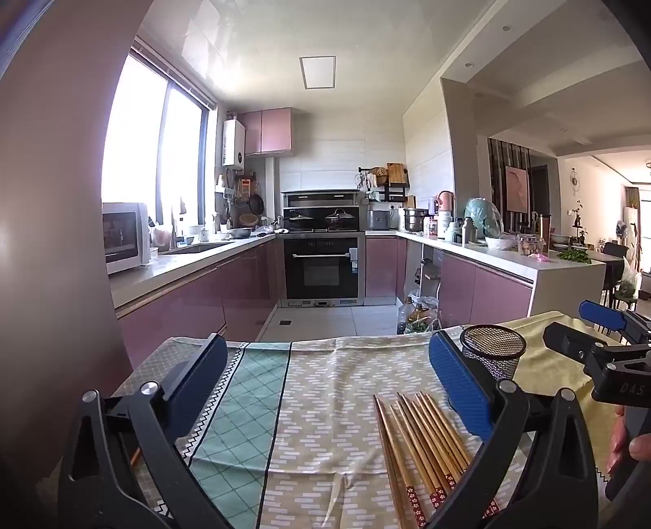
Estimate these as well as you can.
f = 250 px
> What depth would a depth sensor at the camera report for the spot at pixel <381, 166>? Measure in feet. No need to be exact.
10 feet.
> Quick check: how far is the spot at pixel <381, 166> from the spot at pixel <532, 188>? Measure in feet. No need to be exact.
9 feet.
> Is the spot at pixel <409, 450> nearer the camera than the spot at pixel <346, 375>, or is it the reverse?
The spot at pixel <409, 450>.
> What distance separates the spot at pixel <346, 335> from the camera? Measure in feet. No need to be exact.
7 feet.
